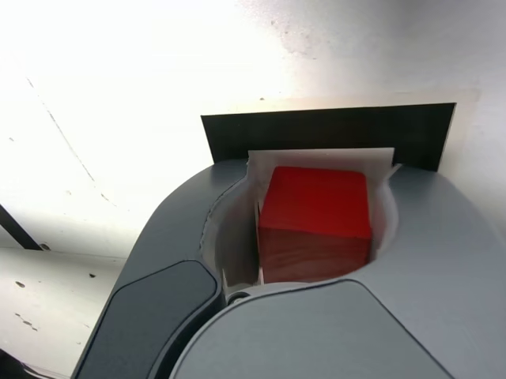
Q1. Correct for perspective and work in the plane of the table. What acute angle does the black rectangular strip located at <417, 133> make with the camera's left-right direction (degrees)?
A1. 8°

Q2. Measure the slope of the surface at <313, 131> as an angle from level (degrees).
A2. 0°

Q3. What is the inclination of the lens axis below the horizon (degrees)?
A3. 47°

